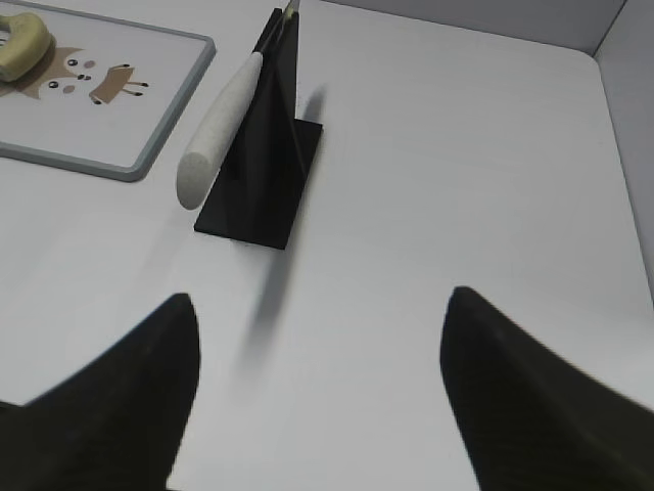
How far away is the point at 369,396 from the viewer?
1.130 ft

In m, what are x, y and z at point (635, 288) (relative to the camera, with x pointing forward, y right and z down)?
(0.414, 0.251, 0.051)

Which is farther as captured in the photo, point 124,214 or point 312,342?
point 124,214

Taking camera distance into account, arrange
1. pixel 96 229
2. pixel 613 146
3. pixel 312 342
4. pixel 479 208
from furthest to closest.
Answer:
pixel 613 146 > pixel 479 208 > pixel 96 229 > pixel 312 342

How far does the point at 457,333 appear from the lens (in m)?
0.11

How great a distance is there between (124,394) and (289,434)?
0.27 metres

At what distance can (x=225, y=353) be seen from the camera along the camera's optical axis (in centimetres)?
35.6

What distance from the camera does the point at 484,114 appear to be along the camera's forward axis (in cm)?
53.7

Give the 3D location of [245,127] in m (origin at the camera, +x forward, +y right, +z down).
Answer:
(0.327, -0.054, -0.065)

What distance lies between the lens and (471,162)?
1.610 ft

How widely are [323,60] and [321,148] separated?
14.1cm

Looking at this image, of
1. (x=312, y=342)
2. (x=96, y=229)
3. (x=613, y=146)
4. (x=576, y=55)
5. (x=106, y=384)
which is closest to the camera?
(x=106, y=384)

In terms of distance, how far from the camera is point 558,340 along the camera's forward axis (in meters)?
0.38

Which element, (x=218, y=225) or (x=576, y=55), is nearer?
(x=218, y=225)

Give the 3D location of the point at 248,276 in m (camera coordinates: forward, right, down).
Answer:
(0.394, -0.063, 0.040)

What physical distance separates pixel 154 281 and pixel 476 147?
0.33 metres

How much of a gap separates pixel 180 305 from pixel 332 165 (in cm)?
37.8

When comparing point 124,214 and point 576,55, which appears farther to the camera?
point 576,55

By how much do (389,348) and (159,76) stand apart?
368mm

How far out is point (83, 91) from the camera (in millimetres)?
503

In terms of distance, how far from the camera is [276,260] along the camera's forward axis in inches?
15.95

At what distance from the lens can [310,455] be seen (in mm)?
319

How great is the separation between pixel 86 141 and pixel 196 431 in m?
0.29
